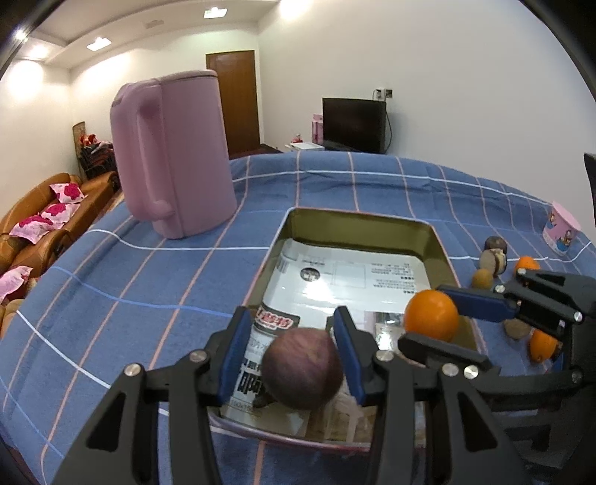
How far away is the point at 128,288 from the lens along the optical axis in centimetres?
20.1

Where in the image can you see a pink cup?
[561, 228]

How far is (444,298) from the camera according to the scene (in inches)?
4.17

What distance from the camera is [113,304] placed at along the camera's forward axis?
0.182 metres

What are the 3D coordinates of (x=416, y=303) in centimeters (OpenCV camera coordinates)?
(7.1, 2.7, 11.4)

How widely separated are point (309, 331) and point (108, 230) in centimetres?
33.0

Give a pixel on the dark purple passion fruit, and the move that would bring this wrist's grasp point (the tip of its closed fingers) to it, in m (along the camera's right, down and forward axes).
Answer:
[302,368], offset (0.005, 0.018, -0.034)

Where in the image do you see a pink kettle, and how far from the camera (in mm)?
(171,153), 219 mm

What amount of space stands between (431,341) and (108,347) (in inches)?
9.57

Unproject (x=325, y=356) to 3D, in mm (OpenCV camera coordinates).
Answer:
(16, 47, 99)

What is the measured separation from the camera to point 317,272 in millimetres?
217

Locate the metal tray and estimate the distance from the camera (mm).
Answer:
[358,220], 221 mm

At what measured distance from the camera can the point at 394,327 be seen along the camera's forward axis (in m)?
0.163

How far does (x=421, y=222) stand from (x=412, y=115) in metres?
1.484

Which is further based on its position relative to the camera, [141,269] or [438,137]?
[438,137]

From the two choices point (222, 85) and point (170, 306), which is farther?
point (222, 85)

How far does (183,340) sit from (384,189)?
0.344 meters

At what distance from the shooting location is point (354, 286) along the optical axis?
201 millimetres

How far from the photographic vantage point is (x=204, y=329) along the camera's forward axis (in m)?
0.163

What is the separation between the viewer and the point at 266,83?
10.298 feet

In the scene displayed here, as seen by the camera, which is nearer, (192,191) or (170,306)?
(170,306)
